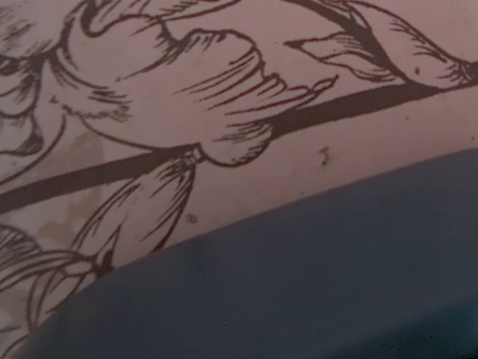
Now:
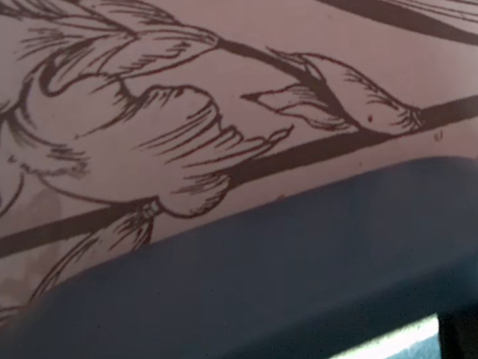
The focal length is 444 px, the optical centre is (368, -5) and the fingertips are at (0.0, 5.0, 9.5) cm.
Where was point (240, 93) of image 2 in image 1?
[283, 40]
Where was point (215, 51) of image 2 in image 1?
out of view
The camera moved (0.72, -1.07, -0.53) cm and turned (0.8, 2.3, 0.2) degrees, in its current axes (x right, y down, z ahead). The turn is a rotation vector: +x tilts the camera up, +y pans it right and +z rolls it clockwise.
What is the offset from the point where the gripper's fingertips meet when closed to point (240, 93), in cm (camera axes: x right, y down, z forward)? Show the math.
Match in image 1: (283, 40)
Lens distortion: small
Corrected for the turn = (283, 40) rotated by (-0.8, -2.3, -0.2) degrees = (264, 47)
Shift in y = 47 - 93 = -46 px
Pixels from centre = 47 - (-5) = 52 px
Depth = (focal length * move down - pixels from centre * move ahead) / shift = (444 * (-1.07) - 52 * (-0.53)) / (-46) = (-475.08 - (-27.56)) / (-46) = -447.52 / (-46) = 9.7 cm
Right of the camera = (x - centre x) * depth / focal length = (240 - 368) * 9.7 / 444 = -2.8 cm
Down from the camera = (y - centre y) * depth / focal length = (93 - (-5)) * 9.7 / 444 = 2.1 cm
Offset = (right, down, depth) - fingertips = (-2.8, 2.1, 9.7) - (0.0, 5.0, 9.5) = (-2.8, -2.9, 0.2) cm
Between the fingers? no
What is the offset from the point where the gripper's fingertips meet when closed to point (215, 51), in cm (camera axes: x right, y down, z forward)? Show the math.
Match in image 1: out of view, so can't triangulate
Estimated depth ≈ 10.4 cm
Right of the camera = (x - centre x) * depth / focal length = (215 - 368) * 10.4 / 444 = -3.6 cm
Down from the camera = (y - centre y) * depth / focal length = (51 - (-5)) * 10.4 / 444 = 1.3 cm
Offset = (right, down, depth) - fingertips = (-3.6, 1.3, 10.4) - (0.0, 5.0, 9.5) = (-3.6, -3.7, 0.9) cm
Between the fingers? no
